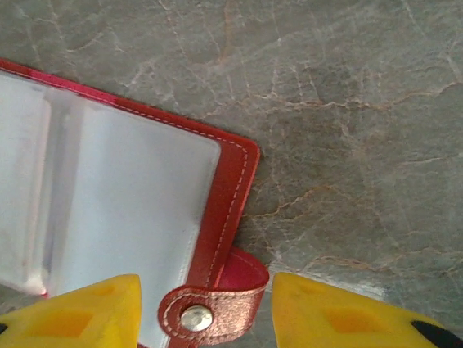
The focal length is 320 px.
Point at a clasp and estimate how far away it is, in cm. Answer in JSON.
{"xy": [200, 318], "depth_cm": 9.6}
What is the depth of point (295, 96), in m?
0.10
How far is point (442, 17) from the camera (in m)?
0.09
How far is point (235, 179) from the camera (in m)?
0.12
